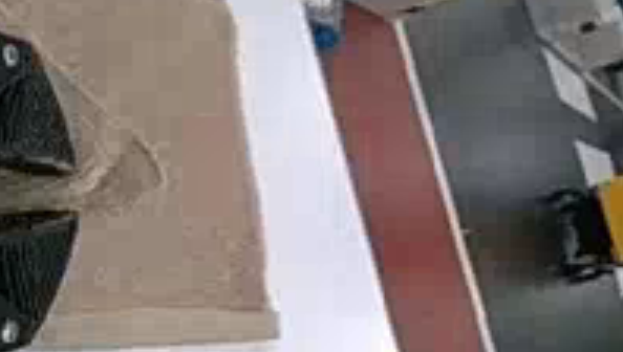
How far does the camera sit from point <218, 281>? The camera is 35.2 cm from point <218, 281>.
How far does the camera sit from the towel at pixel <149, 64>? The camera is 35.2 cm from the towel at pixel <149, 64>.
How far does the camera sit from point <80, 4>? The camera is 32.8 cm from point <80, 4>.
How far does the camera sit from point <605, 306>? The camera is 526.4 cm from point <605, 306>.
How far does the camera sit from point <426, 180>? The camera is 290.9 cm from point <426, 180>.
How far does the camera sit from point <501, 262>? The camera is 344.2 cm from point <501, 262>.
